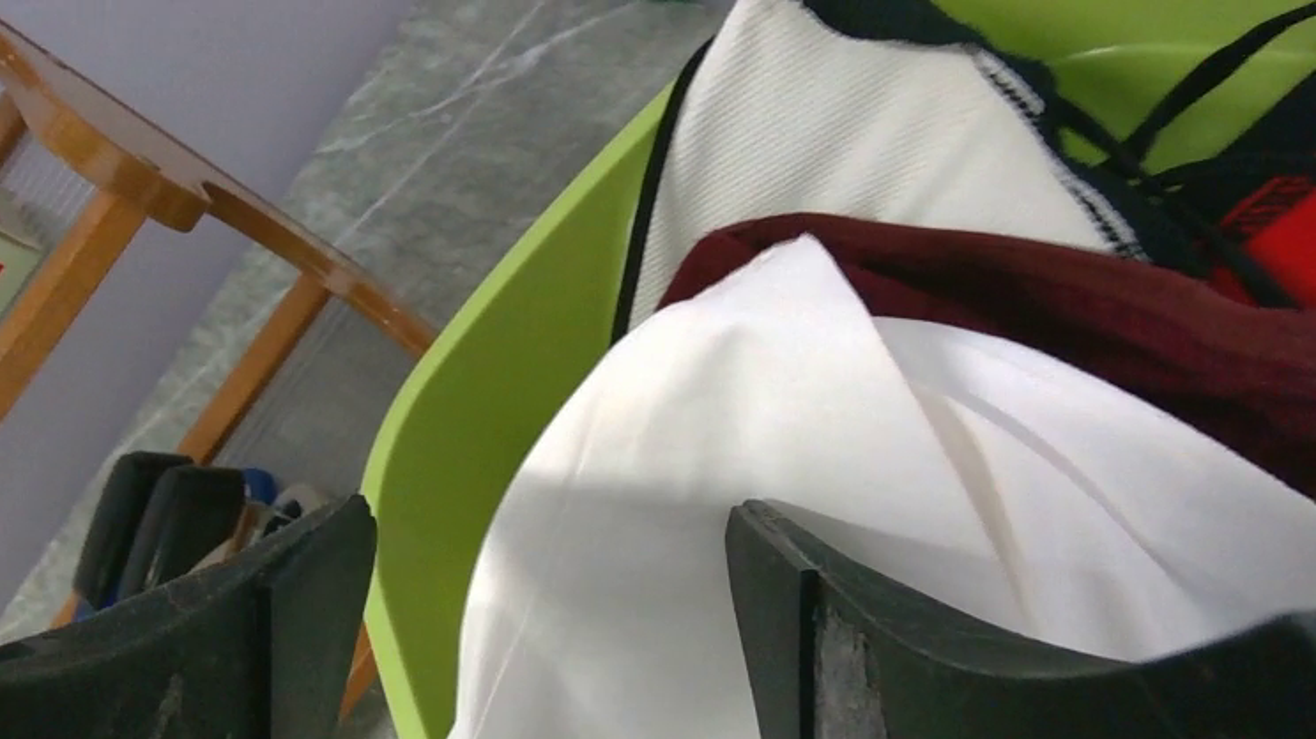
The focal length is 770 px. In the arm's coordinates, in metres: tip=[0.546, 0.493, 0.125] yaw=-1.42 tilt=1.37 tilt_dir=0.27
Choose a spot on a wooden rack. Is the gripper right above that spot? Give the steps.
Wooden rack: pixel (156, 184)
Going straight down, the gripper lands at: (574, 530)
Error right in the image ≈ -0.085 m
Error up in the image ≈ 0.086 m
Image right, in the arm's axes = (cos(yaw), sin(yaw)) = (cos(-1.42), sin(-1.42)) = (0.150, -0.989)
Image up, in the arm's axes = (-sin(yaw), cos(yaw)) = (0.989, 0.150)
Move = error right · image right + error up · image up = -0.085 · (0.150, -0.989) + 0.086 · (0.989, 0.150) = (0.072, 0.097) m
New position = tip + move = (0.546, 0.493) + (0.072, 0.097) = (0.618, 0.590) m
Distance to move = √(0.072² + 0.097²) = 0.121 m
Lined up (within 0.02 m)? 0.121 ≥ 0.02, so no
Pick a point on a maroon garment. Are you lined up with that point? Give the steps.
Maroon garment: pixel (1214, 358)
Going straight down, the gripper lands at: (574, 530)
Error right in the image ≈ 0.113 m
Error up in the image ≈ 0.015 m
Image right, in the arm's axes = (cos(yaw), sin(yaw)) = (cos(-1.42), sin(-1.42)) = (0.150, -0.989)
Image up, in the arm's axes = (-sin(yaw), cos(yaw)) = (0.989, 0.150)
Move = error right · image right + error up · image up = 0.113 · (0.150, -0.989) + 0.015 · (0.989, 0.150) = (0.032, -0.110) m
New position = tip + move = (0.546, 0.493) + (0.032, -0.110) = (0.578, 0.383) m
Distance to move = √(0.032² + (-0.110)²) = 0.115 m
Lined up (within 0.02 m)? 0.115 ≥ 0.02, so no
